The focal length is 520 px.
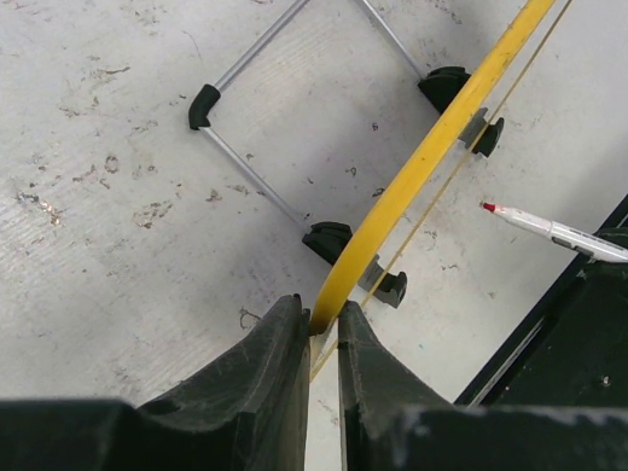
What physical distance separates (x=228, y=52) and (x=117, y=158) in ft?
0.30

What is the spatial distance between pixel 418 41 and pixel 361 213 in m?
0.14

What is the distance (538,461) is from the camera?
0.03 meters

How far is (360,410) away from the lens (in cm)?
7.1

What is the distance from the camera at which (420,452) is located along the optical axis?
32 mm

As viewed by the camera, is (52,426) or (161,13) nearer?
(52,426)

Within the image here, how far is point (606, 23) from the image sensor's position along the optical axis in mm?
491

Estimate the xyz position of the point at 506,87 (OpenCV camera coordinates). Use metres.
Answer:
(0.156, -0.120, 0.419)

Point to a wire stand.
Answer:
[295,99]

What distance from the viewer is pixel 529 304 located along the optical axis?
41.4 cm

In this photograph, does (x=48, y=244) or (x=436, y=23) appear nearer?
(x=48, y=244)

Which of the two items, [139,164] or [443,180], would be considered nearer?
[139,164]

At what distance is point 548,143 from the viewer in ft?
1.44

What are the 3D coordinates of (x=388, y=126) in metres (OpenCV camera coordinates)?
(0.052, -0.075, 0.360)

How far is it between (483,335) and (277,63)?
0.24 meters

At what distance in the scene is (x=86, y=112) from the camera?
272mm

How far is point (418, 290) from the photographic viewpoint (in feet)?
1.18

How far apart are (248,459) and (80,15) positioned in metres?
0.28
